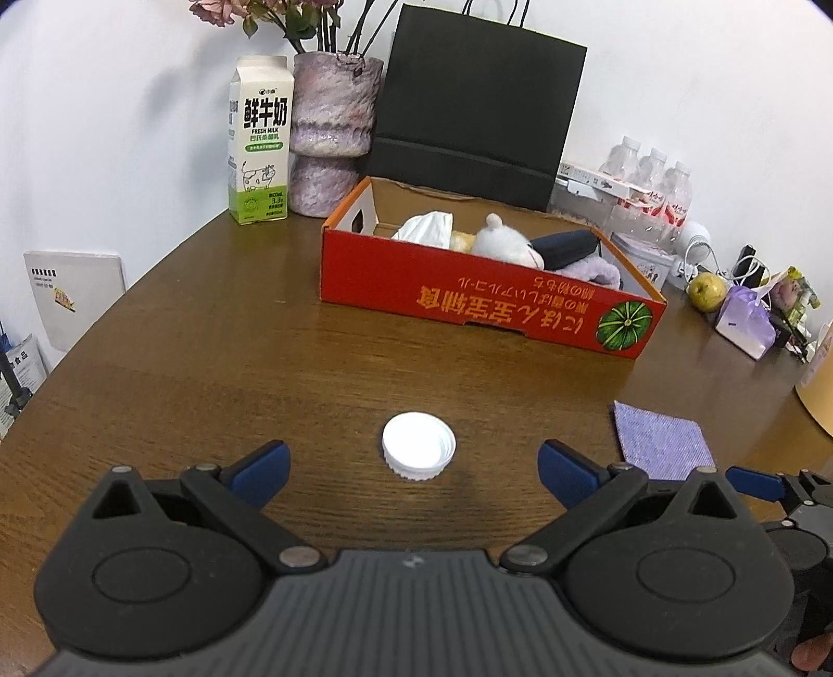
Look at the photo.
Input: Would it be wrong to deny that the pouch is to the left of the purple vase, from the camera's perspective?
Output: no
Input: If the camera moved only as far as the white screw cap at pixel column 419, row 446 is away, would it still fall short of the purple vase?
Output: yes
Input: In the image, which direction should the white plush toy be nudged to increase its distance from the purple vase, left or right?
Output: right
Input: Were the photo reflected across its vertical midline, where would the pouch end up, left or right?
Output: left
Input: Cropping away the lower part of the picture bit by bit, which of the white plush toy or the pouch is the last to remain?
Output: the white plush toy
Input: If the white screw cap at pixel column 419, row 446 were moved to exactly where the purple vase is, would it look bigger in the photo?
Output: no
